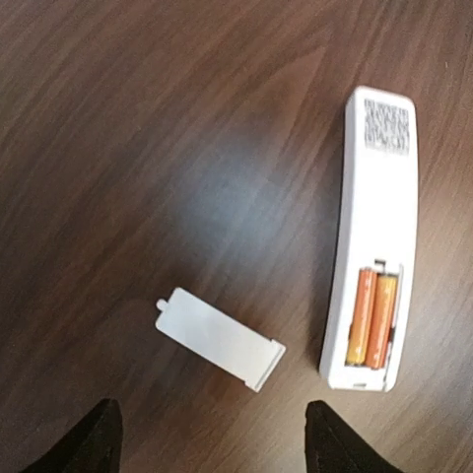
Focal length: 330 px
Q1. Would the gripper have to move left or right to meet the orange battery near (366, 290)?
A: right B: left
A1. A

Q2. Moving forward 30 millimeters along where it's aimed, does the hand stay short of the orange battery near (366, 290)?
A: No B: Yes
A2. B

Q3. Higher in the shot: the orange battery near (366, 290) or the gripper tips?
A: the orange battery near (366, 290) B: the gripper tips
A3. A

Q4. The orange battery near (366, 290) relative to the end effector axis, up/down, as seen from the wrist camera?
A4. 12 millimeters up

